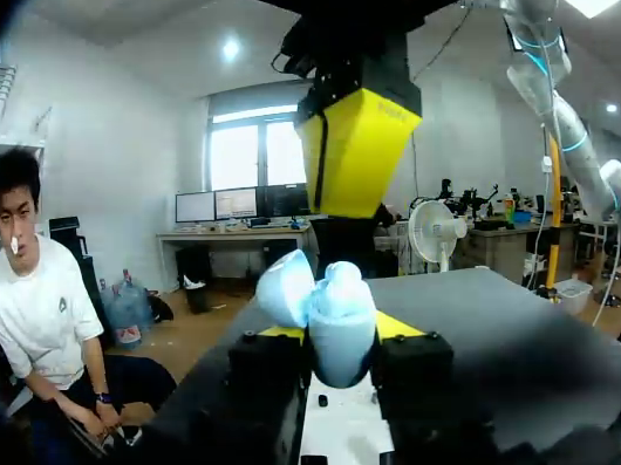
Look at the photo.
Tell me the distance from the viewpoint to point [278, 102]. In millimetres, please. Approximately 2815 mm
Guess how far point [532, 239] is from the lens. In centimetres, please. Approximately 122.3 cm
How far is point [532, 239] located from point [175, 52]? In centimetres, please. Approximately 376.0 cm
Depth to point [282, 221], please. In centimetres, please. Approximately 254.3 cm
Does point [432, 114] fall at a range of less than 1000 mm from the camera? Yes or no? No
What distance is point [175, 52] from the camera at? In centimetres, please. Approximately 185.2 cm
